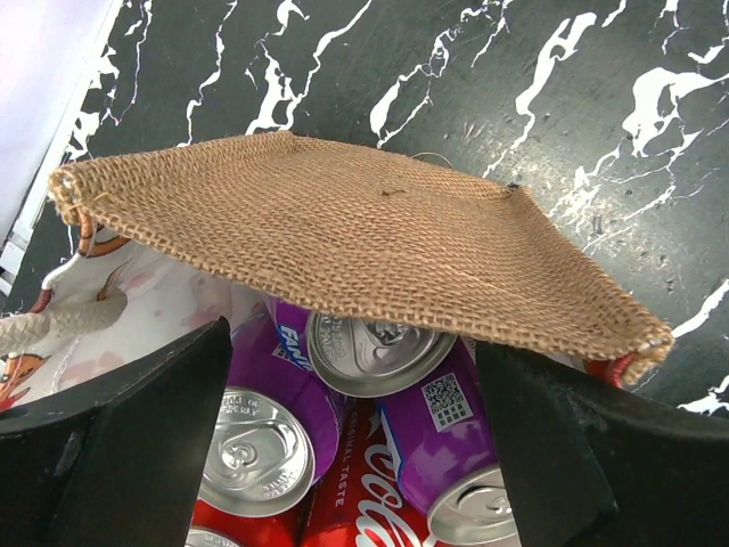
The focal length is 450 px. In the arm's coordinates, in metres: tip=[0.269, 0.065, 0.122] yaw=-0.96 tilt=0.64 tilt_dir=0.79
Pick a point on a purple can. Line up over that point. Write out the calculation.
Purple can: at (436, 427)
Spot straight below the gripper: (350, 333)
Offset right in the picture: about 0.030 m
Offset up in the picture: about -0.029 m
Picture right, in the arm's axes = (cos(yaw), sin(yaw)) = (cos(-0.96), sin(-0.96)) = (0.574, -0.819)
Picture up, in the arm's axes = (-sin(yaw), cos(yaw)) = (0.819, 0.574)
Move = offset right * picture right + offset up * picture up = 0.030 * (0.574, -0.819) + (-0.029) * (0.819, 0.574) = (-0.007, -0.041) m
Target = tip + move = (0.269, 0.065) + (-0.007, -0.041) = (0.262, 0.024) m
Length of the move = sqrt((-0.007)^2 + (-0.041)^2) = 0.042 m
Already lined up (within 0.02 m)? 0.042 >= 0.02, so no
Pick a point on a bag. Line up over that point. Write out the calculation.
Bag: at (337, 228)
Spot straight below the gripper: (350, 333)
Offset right in the picture: about -0.001 m
Offset up in the picture: about 0.036 m
Picture right, in the arm's axes = (cos(yaw), sin(yaw)) = (cos(-0.96), sin(-0.96)) = (0.574, -0.819)
Picture up, in the arm's axes = (-sin(yaw), cos(yaw)) = (0.819, 0.574)
Move = offset right * picture right + offset up * picture up = -0.001 * (0.574, -0.819) + 0.036 * (0.819, 0.574) = (0.029, 0.021) m
Target = tip + move = (0.269, 0.065) + (0.029, 0.021) = (0.298, 0.086) m
Length of the move = sqrt(0.029^2 + 0.021^2) = 0.036 m
Already lined up (within 0.02 m)? 0.036 >= 0.02, so no
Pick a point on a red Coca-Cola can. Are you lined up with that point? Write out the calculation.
Red Coca-Cola can: at (360, 509)
Spot straight below the gripper: (350, 333)
Offset right in the picture: about 0.004 m
Offset up in the picture: about -0.073 m
Picture right, in the arm's axes = (cos(yaw), sin(yaw)) = (cos(-0.96), sin(-0.96)) = (0.574, -0.819)
Picture up, in the arm's axes = (-sin(yaw), cos(yaw)) = (0.819, 0.574)
Move = offset right * picture right + offset up * picture up = 0.004 * (0.574, -0.819) + (-0.073) * (0.819, 0.574) = (-0.057, -0.045) m
Target = tip + move = (0.269, 0.065) + (-0.057, -0.045) = (0.212, 0.020) m
Length of the move = sqrt((-0.057)^2 + (-0.045)^2) = 0.073 m
Lined up (within 0.02 m)? 0.073 >= 0.02, so no
